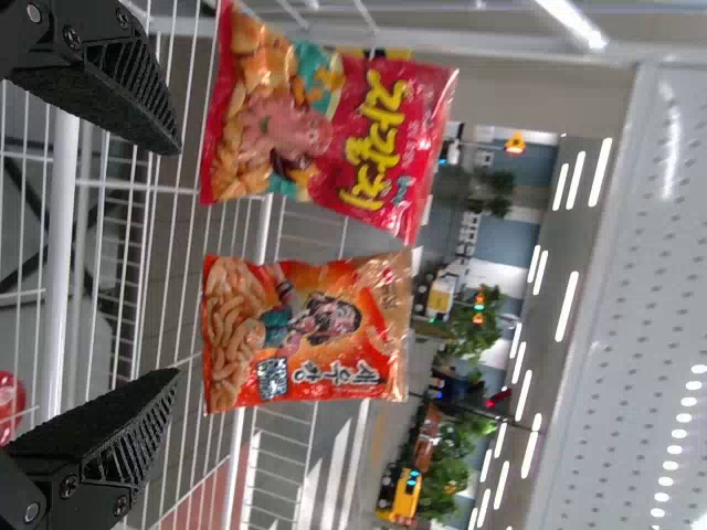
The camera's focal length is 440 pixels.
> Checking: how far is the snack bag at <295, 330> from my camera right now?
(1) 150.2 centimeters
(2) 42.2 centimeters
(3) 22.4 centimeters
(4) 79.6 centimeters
2
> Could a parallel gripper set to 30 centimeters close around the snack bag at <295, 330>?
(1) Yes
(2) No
1
